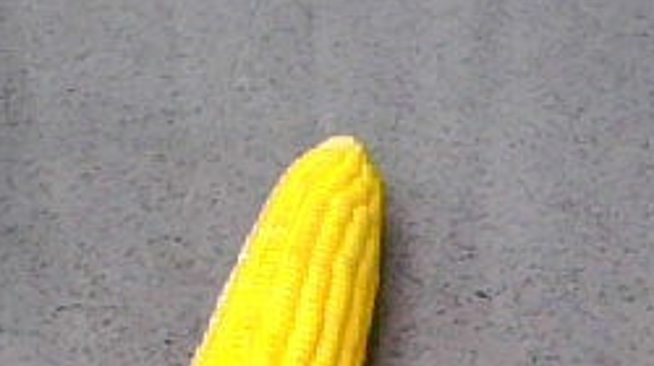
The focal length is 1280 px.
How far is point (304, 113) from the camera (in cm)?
59.3
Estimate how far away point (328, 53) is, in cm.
64.2
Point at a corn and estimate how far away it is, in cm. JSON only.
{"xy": [278, 359], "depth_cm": 38.4}
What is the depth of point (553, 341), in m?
0.462
